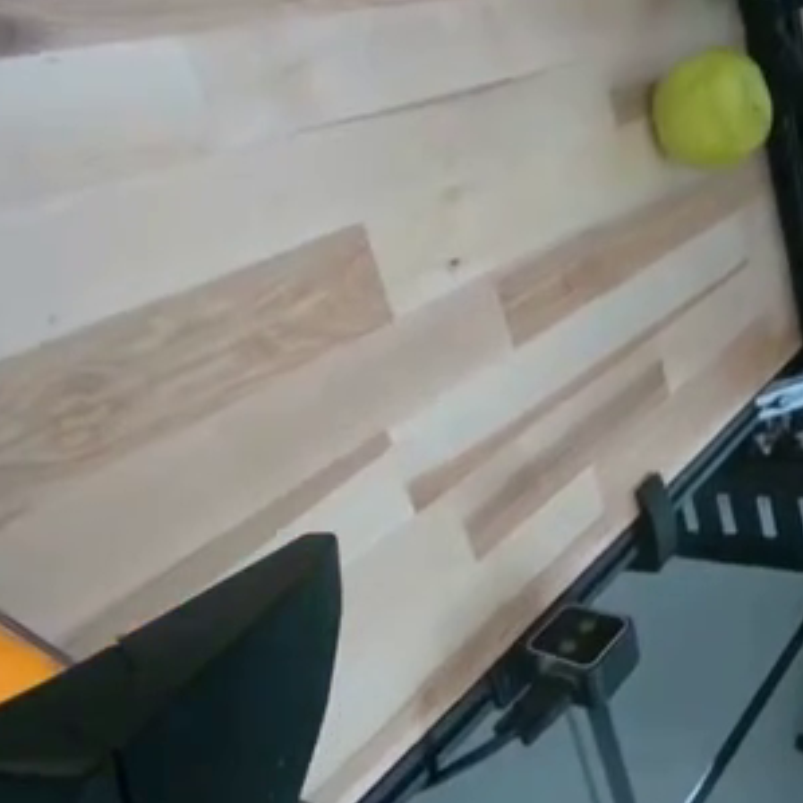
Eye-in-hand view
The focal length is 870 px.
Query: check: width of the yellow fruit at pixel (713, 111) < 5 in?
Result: yes
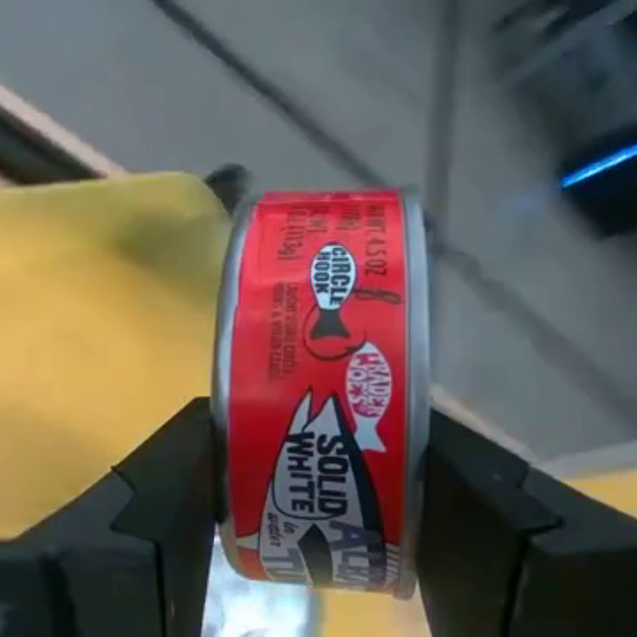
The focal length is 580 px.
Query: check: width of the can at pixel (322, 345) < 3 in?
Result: yes
